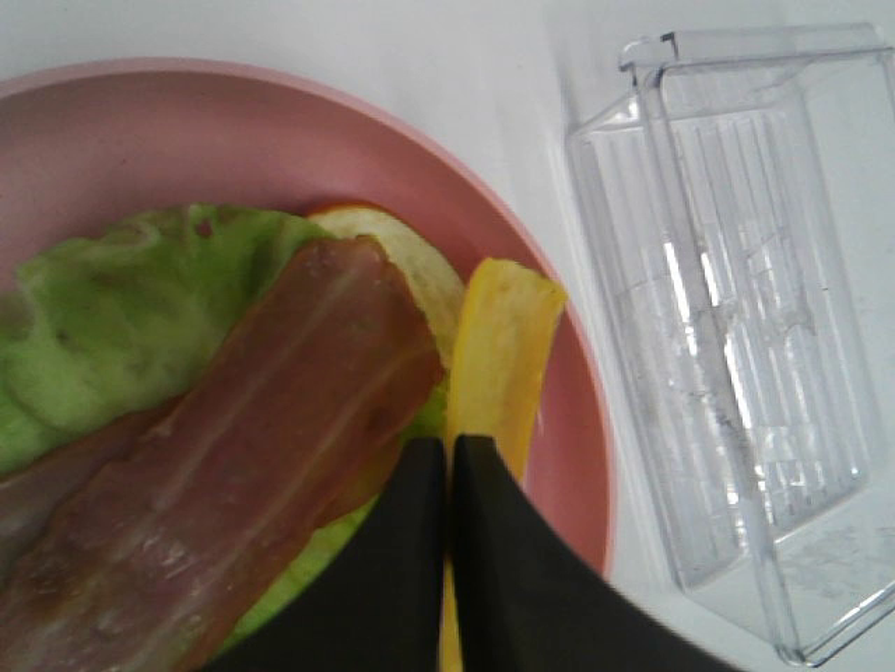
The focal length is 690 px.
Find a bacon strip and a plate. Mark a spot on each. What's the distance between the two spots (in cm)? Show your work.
Bacon strip: at (144, 570), depth ≈ 14.4 cm
Plate: at (106, 140), depth ≈ 16.7 cm
Offset across the image ≈ 9.6 cm
Depth offset = 16.7 - 14.4 = 2.3 cm
Total distance = √(offset across the image² + depth offset²) = √(9.6² + 2.3²) = 9.9 cm
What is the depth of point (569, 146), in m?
0.25
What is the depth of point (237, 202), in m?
0.18
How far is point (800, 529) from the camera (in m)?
0.29
